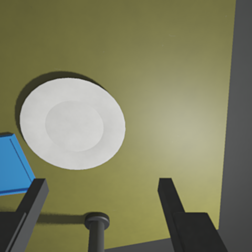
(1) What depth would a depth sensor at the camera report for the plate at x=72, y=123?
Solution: approximately 41.6 cm
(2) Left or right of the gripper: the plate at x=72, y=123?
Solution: left
